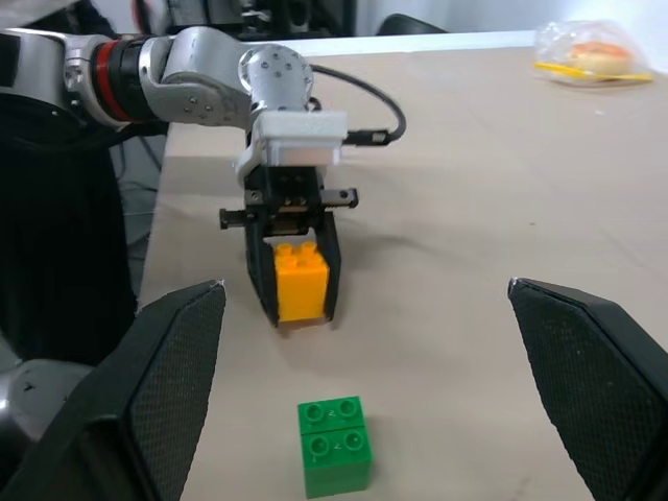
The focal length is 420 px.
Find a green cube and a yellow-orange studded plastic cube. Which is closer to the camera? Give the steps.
Green cube: pixel (337, 454), depth ≈ 17.4 cm
Yellow-orange studded plastic cube: pixel (303, 270), depth ≈ 24.3 cm
Comparison: 17.4 < 24.3
Answer: green cube
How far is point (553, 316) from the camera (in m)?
0.083
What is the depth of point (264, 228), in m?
0.265
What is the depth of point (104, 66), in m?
0.282
